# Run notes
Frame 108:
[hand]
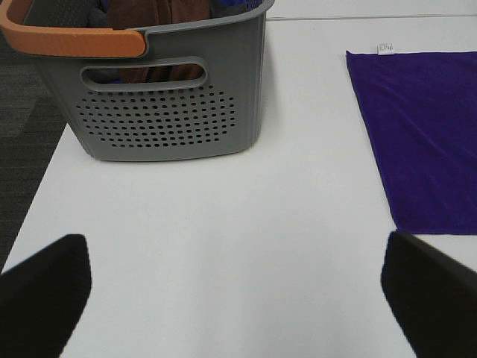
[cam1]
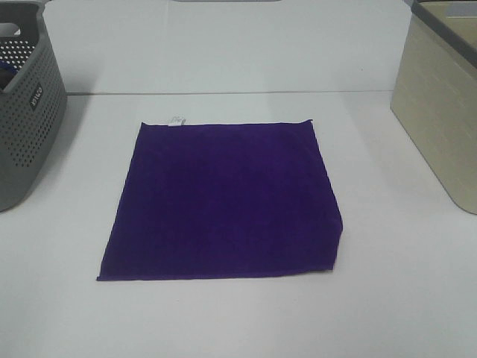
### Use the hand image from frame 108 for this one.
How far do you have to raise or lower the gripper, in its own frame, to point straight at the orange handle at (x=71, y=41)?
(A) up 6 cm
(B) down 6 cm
A

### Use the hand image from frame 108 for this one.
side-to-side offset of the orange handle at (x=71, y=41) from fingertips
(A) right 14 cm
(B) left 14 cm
B

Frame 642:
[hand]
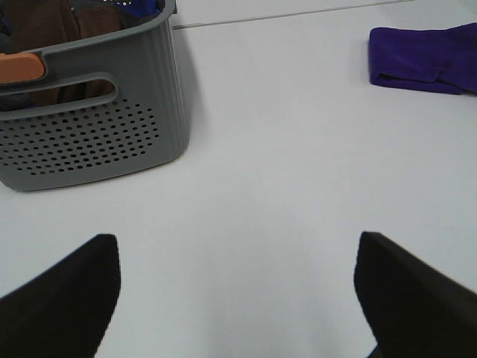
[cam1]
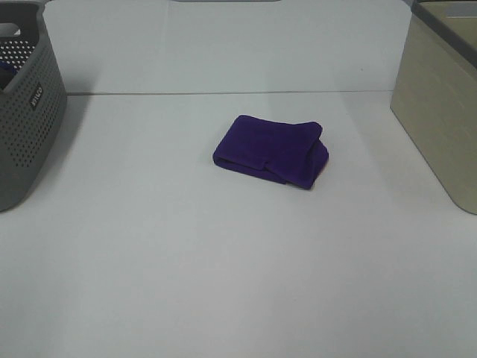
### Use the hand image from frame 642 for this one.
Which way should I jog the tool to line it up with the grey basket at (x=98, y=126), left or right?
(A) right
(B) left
B

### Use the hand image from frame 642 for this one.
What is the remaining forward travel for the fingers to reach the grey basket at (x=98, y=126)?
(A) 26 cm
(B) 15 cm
A

